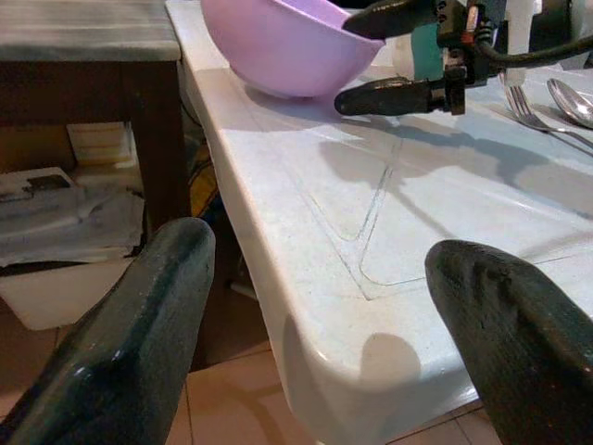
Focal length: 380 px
The depth at the fork at 527,108 is 31.3 centimetres.
In camera coordinates, the spot at pixel 448,260 has a depth of 9.3 centimetres.
Between the spot at pixel 124,139 and the spot at pixel 453,170, the one closer to the camera is the spot at pixel 453,170.
The depth at the spot at pixel 470,371 is 8.3 centimetres.
Of the spot at pixel 432,171 and the spot at pixel 528,322, the more remote from the camera is the spot at pixel 432,171.
